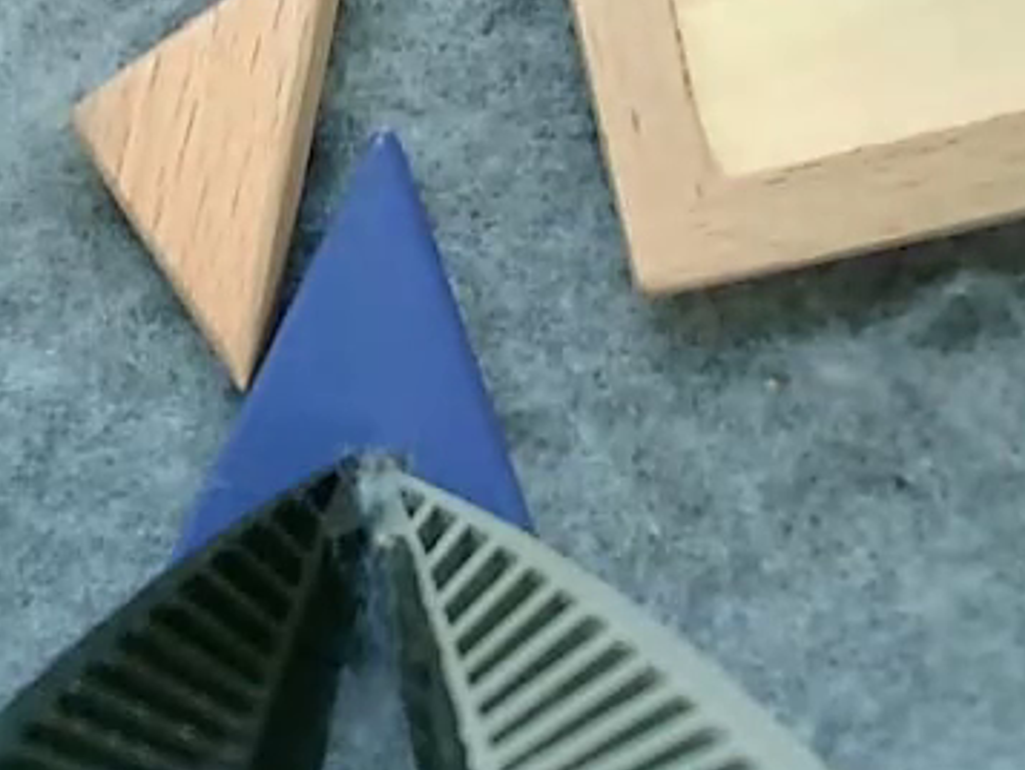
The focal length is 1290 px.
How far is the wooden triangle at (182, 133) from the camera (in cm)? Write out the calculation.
Actual size ≈ 2.4 cm
Endpoints: (75, 112), (306, 158)
Size in pixels = √((306 − 75)² + (158 − 112)²) = 236 px
Distance = focal length × actual size ÷ size in pixels = 1290 × 2.4 ÷ 236 = 13.1 cm
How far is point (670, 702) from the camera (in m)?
0.090
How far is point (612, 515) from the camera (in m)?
0.133
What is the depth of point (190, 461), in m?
0.139
